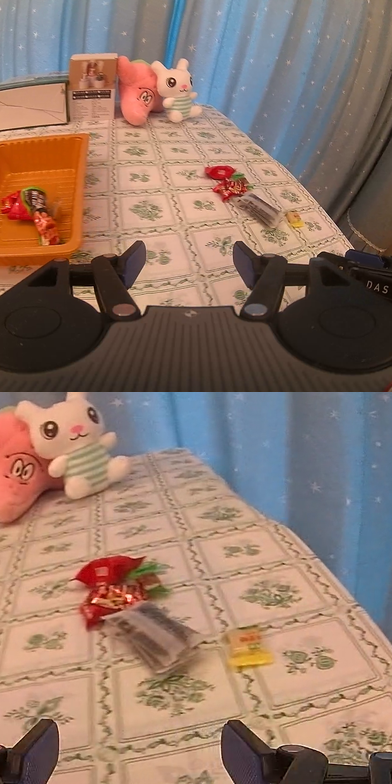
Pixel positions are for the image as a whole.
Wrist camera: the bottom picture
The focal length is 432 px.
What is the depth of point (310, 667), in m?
0.291
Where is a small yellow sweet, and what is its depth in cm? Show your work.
Position in the image: (248, 648)
Edges: (225, 651), (264, 645)
Span in the image = √((264 − 225)² + (651 − 645)²) = 39 px
Actual span ≈ 2.9 cm
Depth = focal length × actual span ÷ span in the image = 432 × 2.9 ÷ 39 = 32.1 cm
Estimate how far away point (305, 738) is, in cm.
24.6
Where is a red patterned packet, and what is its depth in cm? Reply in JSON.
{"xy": [113, 599], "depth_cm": 37.8}
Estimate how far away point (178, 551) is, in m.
0.459
